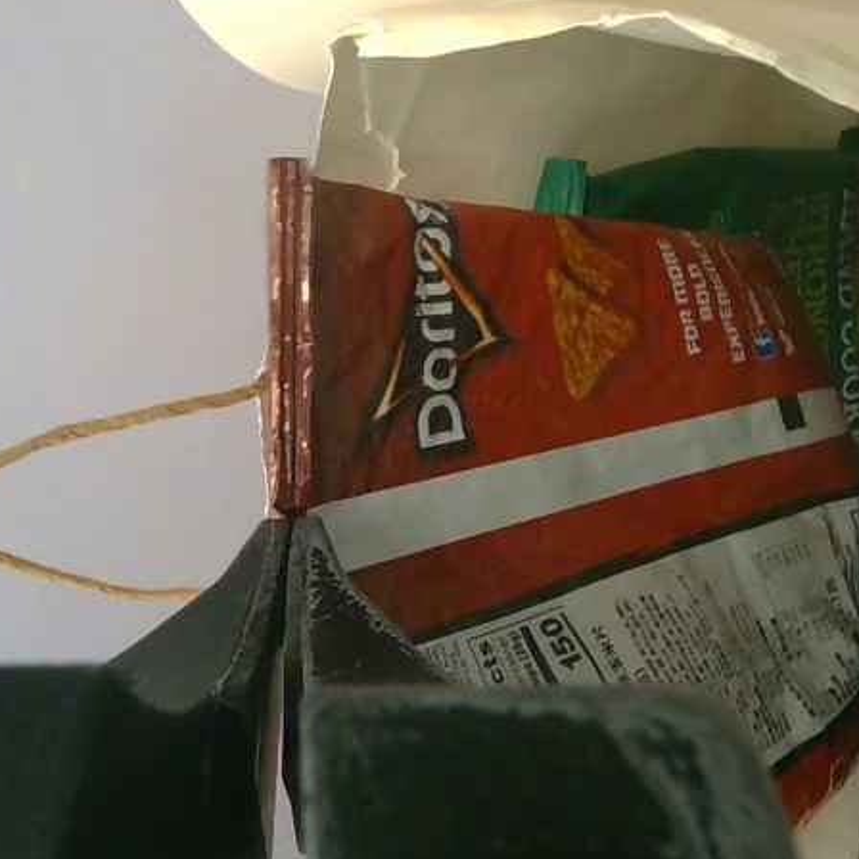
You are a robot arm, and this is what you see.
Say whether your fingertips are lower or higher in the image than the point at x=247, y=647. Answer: higher
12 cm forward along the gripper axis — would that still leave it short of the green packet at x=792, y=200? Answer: yes
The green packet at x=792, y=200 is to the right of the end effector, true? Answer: yes
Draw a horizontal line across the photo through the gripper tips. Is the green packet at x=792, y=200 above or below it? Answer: above
